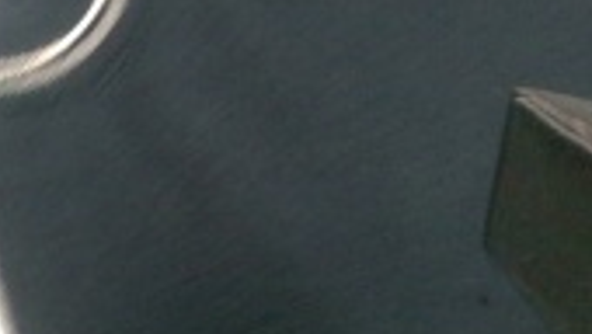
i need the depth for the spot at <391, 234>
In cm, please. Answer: around 16.3 centimeters
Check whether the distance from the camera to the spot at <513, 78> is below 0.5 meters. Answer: yes
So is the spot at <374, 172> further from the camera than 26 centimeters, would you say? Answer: no
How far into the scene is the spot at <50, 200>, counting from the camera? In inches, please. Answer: around 5.9 inches
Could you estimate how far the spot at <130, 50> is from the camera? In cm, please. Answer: around 17.9 centimeters
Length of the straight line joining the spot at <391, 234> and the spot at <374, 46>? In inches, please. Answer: around 2.2 inches
